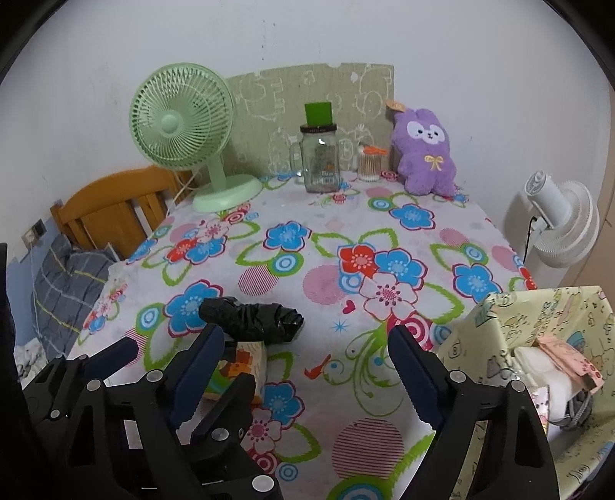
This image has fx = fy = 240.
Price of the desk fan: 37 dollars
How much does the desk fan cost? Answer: The desk fan costs 37 dollars.
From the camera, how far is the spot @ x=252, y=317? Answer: 221 millimetres
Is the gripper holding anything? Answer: No, the gripper doesn't appear to be holding anything.
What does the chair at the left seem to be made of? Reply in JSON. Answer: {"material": "wood"}
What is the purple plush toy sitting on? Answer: The purple plush toy is sitting on the table with the flowery cover.
